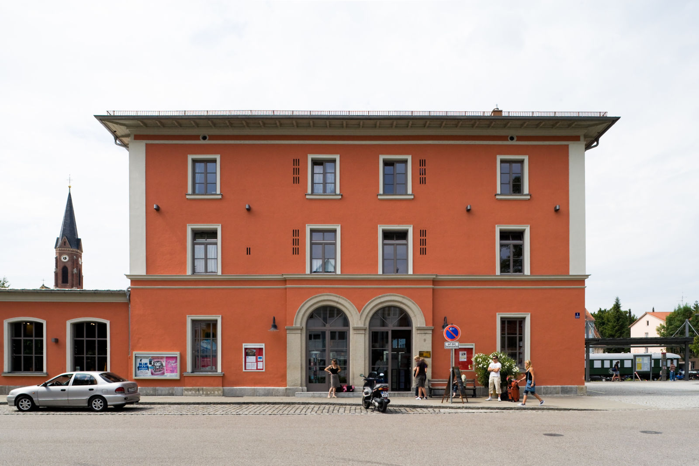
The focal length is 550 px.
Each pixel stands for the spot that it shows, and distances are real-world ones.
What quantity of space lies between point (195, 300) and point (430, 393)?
9308mm

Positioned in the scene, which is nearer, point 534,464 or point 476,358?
point 534,464

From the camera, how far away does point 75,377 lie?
16.9 metres

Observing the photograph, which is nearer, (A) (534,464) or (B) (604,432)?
(A) (534,464)

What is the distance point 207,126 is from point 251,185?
2781 millimetres

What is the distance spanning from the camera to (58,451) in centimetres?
1038

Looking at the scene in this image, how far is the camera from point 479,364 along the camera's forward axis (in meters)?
19.5

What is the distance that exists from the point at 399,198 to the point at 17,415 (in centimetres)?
1416

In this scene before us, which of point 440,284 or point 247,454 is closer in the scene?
point 247,454

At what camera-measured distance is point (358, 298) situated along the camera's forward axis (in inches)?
794

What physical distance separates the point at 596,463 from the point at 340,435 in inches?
204

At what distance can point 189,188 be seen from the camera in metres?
20.8

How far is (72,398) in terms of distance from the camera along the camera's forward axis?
16.8 m

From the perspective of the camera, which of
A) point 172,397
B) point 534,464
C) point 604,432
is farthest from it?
point 172,397

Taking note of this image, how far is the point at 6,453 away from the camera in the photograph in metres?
10.3

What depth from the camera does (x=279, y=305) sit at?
67.1 ft

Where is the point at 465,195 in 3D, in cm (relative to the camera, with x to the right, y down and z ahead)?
(444, -142, 2089)

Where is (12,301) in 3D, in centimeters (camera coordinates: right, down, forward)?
(-1301, 263, 2109)

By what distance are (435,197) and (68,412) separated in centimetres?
1430

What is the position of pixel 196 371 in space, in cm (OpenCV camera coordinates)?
(-569, 514, 2033)

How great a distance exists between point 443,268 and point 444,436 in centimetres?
928

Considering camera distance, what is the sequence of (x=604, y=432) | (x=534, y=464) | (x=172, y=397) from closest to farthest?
(x=534, y=464)
(x=604, y=432)
(x=172, y=397)

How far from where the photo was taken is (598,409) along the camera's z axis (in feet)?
55.6
